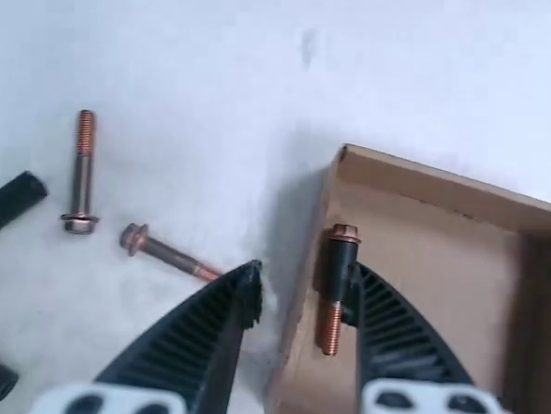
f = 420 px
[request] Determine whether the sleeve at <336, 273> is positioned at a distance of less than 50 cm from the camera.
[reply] yes
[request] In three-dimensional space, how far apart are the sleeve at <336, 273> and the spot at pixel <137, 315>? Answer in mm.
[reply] 115 mm
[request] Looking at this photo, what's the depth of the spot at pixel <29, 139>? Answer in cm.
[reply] 25.0 cm
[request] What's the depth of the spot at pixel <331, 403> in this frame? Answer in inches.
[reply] 9.3 in
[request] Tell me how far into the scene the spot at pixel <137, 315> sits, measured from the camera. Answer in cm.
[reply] 24.0 cm
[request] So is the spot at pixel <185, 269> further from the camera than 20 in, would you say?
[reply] no
